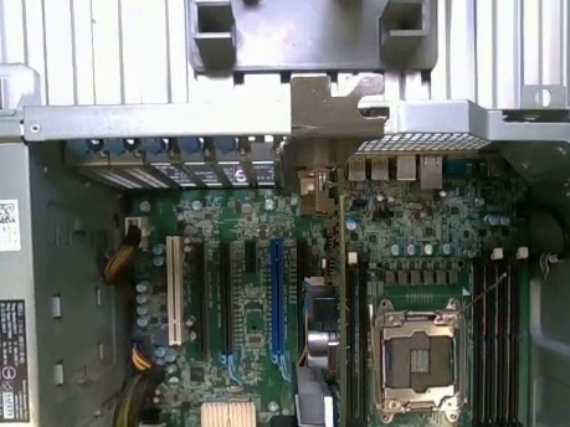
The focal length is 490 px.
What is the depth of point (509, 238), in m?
0.397
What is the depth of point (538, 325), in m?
0.394
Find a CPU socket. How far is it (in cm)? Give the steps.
Position in the image: (419, 350)
Edges: (419, 312), (419, 410)
Size in the image = 410 - 312 = 98 px
Physical size ≈ 8.1 cm
Depth = focal length · physical size / size in the image = 490 · 8.1 / 98 = 40.5 cm
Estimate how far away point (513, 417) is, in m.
0.401
